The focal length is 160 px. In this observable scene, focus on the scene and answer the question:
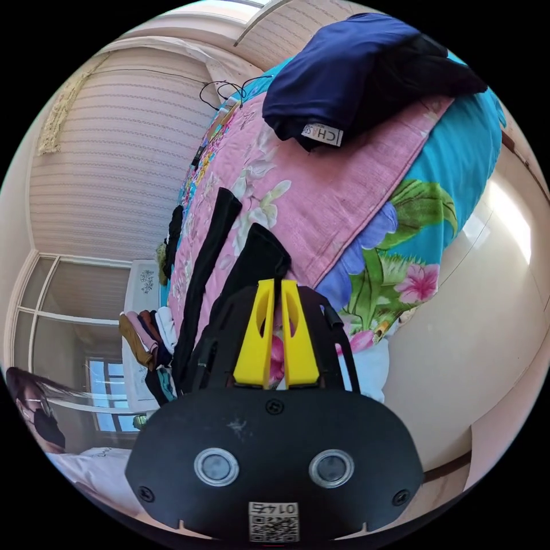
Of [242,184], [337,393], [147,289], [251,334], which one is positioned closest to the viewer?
[337,393]

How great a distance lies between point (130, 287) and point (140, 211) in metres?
0.848

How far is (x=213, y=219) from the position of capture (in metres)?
0.337

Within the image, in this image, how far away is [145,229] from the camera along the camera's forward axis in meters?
1.437

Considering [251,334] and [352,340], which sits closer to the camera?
[251,334]

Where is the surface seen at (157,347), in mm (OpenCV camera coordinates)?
(-615, 341, 661)

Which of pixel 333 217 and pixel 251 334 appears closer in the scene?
pixel 251 334

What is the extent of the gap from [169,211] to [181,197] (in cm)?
55.9

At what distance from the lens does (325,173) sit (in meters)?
0.132

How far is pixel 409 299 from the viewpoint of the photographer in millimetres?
139

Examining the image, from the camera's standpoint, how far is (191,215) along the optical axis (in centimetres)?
59.1

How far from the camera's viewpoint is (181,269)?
66.3 centimetres

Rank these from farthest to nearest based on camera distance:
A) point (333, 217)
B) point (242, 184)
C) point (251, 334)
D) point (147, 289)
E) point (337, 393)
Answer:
point (147, 289) > point (242, 184) > point (333, 217) > point (251, 334) > point (337, 393)

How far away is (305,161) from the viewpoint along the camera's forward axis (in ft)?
0.504

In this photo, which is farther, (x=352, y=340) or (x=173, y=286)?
(x=173, y=286)

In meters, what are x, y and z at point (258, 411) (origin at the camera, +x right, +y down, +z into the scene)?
(-0.006, 0.042, 0.043)

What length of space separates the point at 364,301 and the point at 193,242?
562 millimetres

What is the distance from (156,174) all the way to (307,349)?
1900mm

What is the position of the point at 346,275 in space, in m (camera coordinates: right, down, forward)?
(0.063, -0.005, 0.135)

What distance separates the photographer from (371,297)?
0.479ft

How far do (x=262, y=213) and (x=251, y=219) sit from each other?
26 mm

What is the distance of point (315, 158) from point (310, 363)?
0.187m

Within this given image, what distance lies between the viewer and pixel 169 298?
0.910 m
